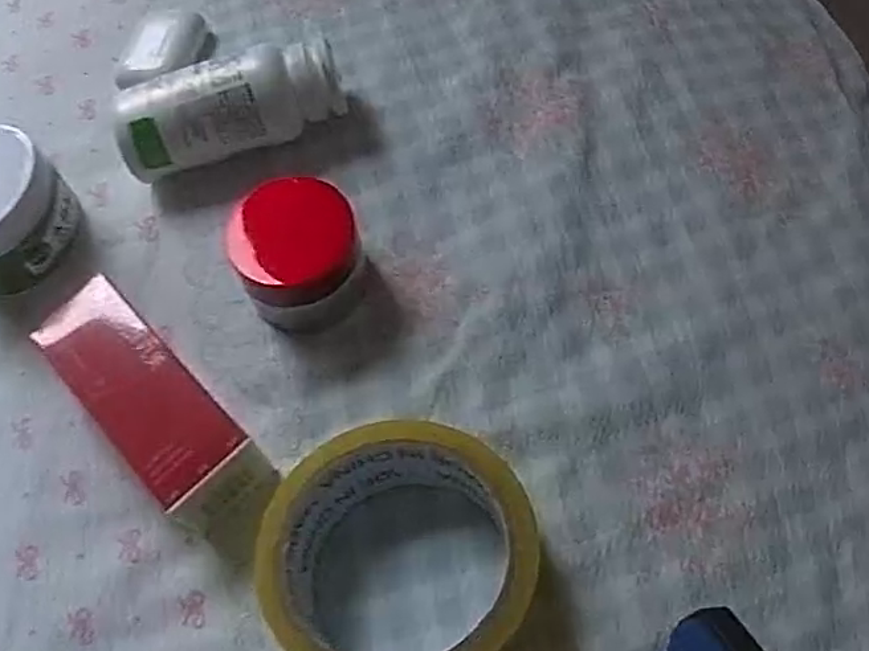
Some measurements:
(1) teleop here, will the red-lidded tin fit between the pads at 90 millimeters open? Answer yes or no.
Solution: yes
